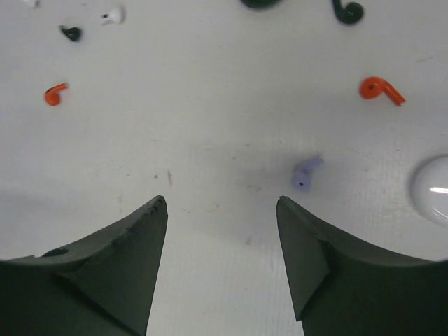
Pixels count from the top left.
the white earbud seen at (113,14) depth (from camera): 0.28 m
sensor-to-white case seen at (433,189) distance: 0.19 m
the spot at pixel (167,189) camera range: 0.27 m
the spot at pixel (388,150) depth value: 0.20 m
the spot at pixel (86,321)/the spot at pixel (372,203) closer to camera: the spot at pixel (86,321)
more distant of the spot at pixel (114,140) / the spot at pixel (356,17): the spot at pixel (114,140)
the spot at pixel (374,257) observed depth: 0.07 m
